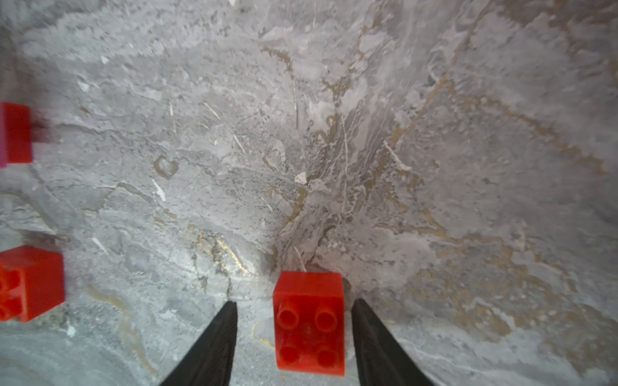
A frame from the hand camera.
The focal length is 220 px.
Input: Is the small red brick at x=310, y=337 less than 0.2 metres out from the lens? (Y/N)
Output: Y.
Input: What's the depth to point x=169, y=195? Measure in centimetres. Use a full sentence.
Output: In camera coordinates, point x=169, y=195 has a depth of 12.3 centimetres.
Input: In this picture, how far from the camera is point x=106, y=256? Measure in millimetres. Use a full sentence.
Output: From the viewpoint of this photo, point x=106, y=256 is 135 millimetres away.
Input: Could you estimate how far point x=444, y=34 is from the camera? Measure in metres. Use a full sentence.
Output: The range from the camera to point x=444, y=34 is 0.093 metres.
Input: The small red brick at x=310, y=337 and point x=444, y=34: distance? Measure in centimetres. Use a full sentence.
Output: The distance from the small red brick at x=310, y=337 to point x=444, y=34 is 13.8 centimetres.
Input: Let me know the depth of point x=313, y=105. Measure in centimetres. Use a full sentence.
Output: The z-distance from the camera to point x=313, y=105 is 10.5 centimetres.
